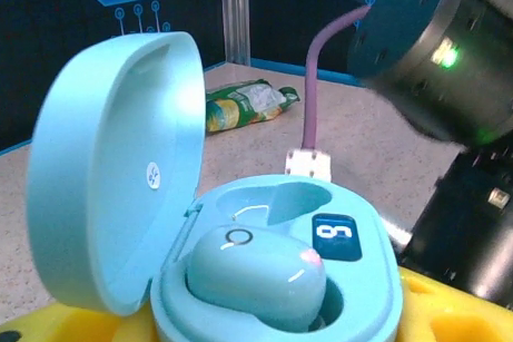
Looking from the camera, where would a wedge on the seated earbud seen at (264, 273) stop it from drifting sideways into the lid, right or left?

Left

Suppose the lid leans over sideways onto the seated earbud seen at (264, 273). Which side of the lid should be propped, right or left, camera's view?

Right

